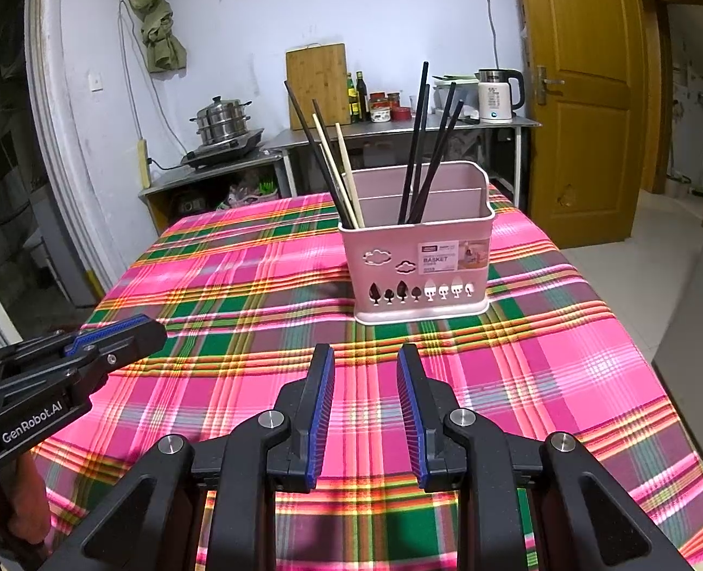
farther from lens, the plaid tablecloth at (235, 287) or the light wooden chopsticks at (348, 167) - The plaid tablecloth.
the surface at (468, 362) distance to camera - 0.29 m.
the surface at (141, 40) z distance from camera - 1.14 m.
viewer distance to the surface at (377, 342) - 0.33 m.
measured distance the plaid tablecloth at (235, 287) to the light wooden chopsticks at (348, 167) - 0.25 m.
measured depth of the surface at (159, 109) - 1.41 m.
depth to the surface at (230, 251) - 0.56 m.
range to the surface at (591, 113) - 1.17 m.
